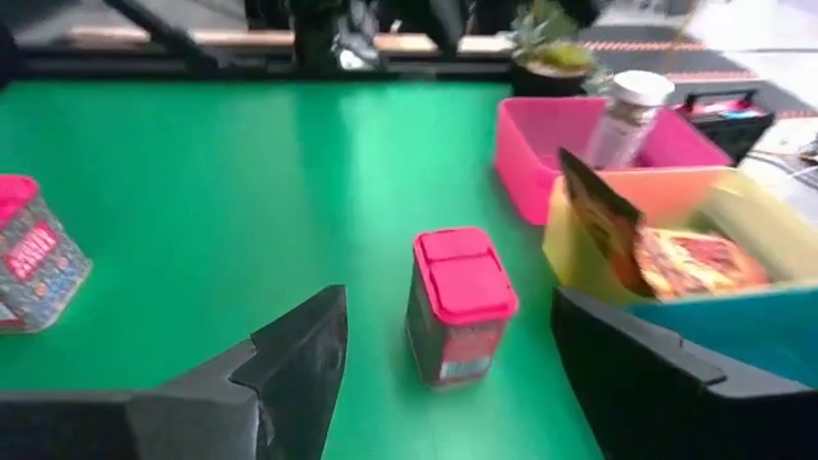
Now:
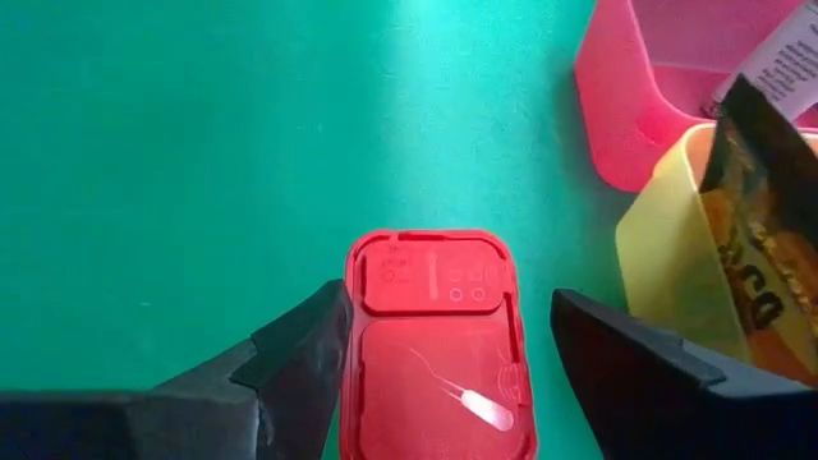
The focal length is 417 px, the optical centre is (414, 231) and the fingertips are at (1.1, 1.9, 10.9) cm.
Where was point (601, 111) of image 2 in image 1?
[514, 184]
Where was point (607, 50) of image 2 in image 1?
[508, 148]
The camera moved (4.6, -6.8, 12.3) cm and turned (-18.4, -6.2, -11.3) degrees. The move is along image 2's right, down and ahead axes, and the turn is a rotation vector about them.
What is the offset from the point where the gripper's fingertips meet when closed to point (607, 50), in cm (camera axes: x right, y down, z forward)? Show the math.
Same point in image 1: (508, 148)
Lens distortion: small, but there's too little parallax to triangulate reliably
Depth ≈ 23.1 cm
Right of the camera ≈ 10.8 cm
Down from the camera ≈ -10.2 cm
From the fingertips = (right, down, depth) − fingertips = (10.8, -10.2, 23.1) − (1.1, 1.9, 10.9) = (9.7, -12.1, 12.2) cm
If I closed now, would that point be between the fingertips? no
